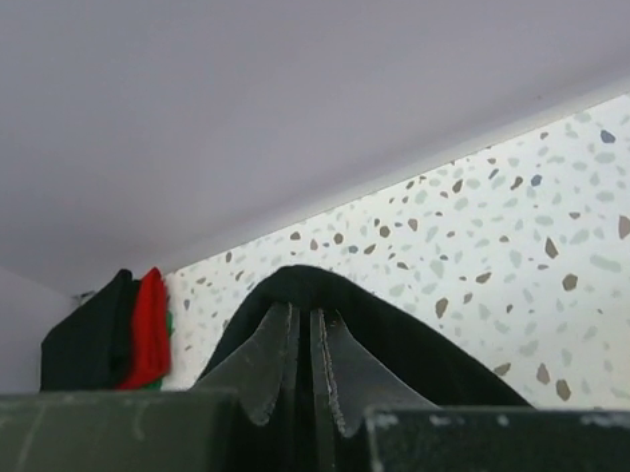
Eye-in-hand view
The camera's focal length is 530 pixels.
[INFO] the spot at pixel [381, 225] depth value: 28.3 in
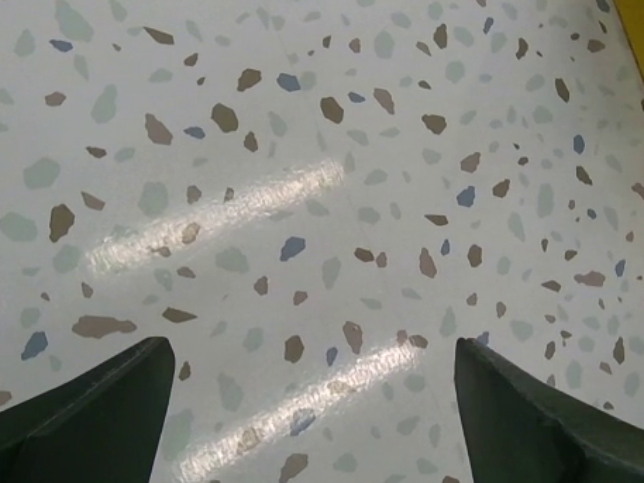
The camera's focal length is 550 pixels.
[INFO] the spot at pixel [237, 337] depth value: 12.5 in
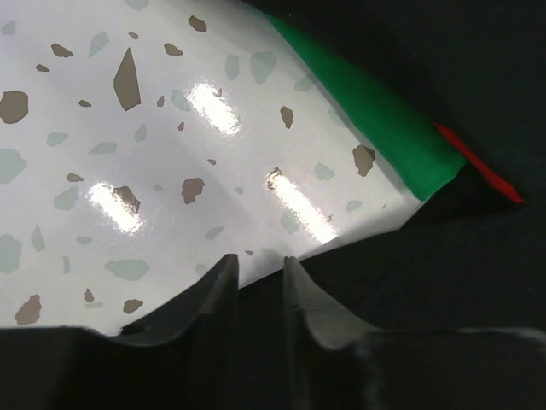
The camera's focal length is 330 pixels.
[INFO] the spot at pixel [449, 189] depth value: 8.4 in
